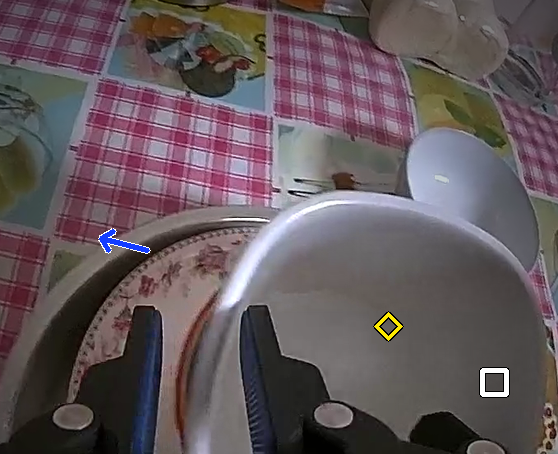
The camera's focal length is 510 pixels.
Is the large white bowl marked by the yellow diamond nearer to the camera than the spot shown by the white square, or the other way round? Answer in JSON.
{"result": "spot shown by the white square"}
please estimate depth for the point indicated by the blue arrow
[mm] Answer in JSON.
{"result_mm": 261}
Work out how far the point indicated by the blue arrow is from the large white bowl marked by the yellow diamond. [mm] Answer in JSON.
{"result_mm": 162}
